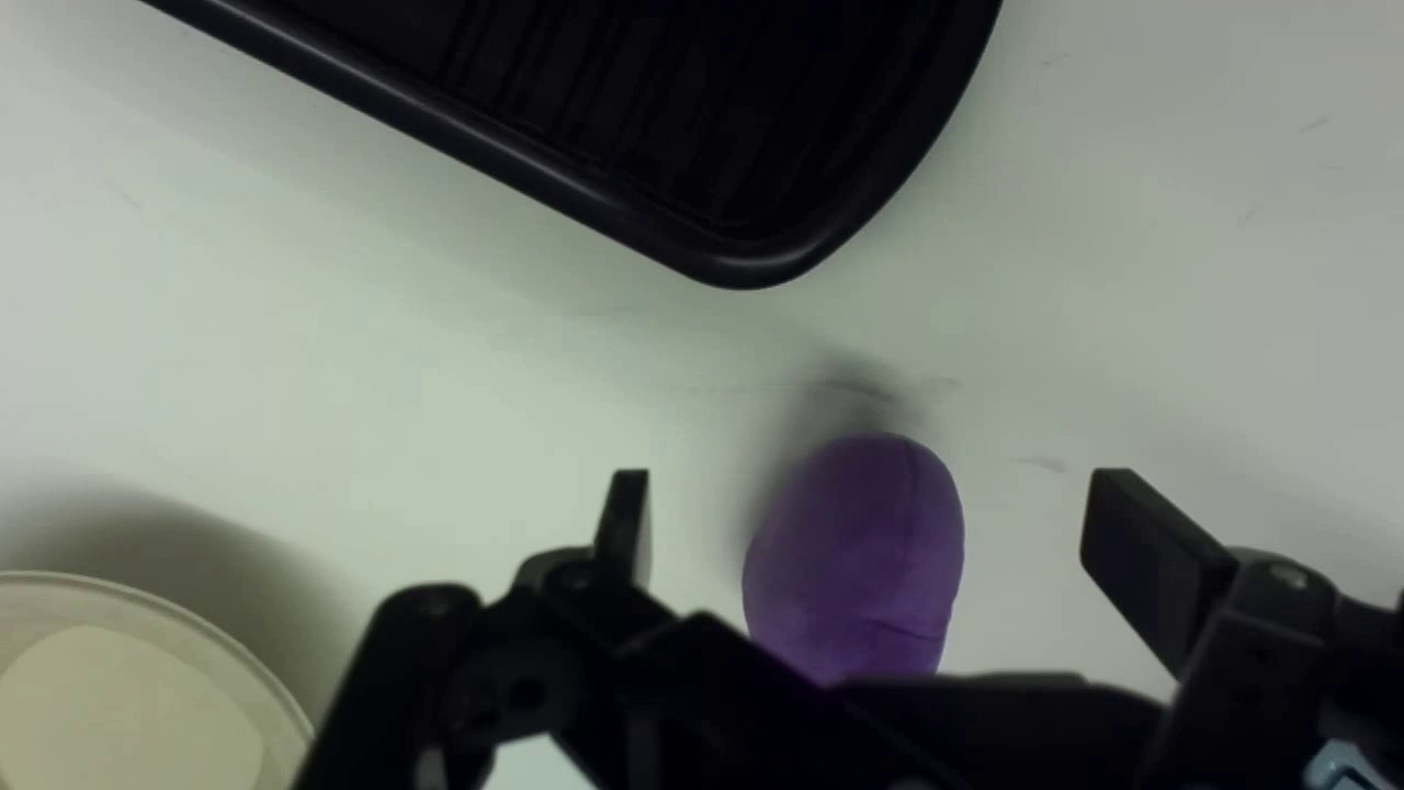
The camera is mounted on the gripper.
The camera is 25.7 cm above the table.
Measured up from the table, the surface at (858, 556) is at 6.2 cm.
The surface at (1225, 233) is 0.0 cm above the table.
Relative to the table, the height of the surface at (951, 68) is 2.4 cm.
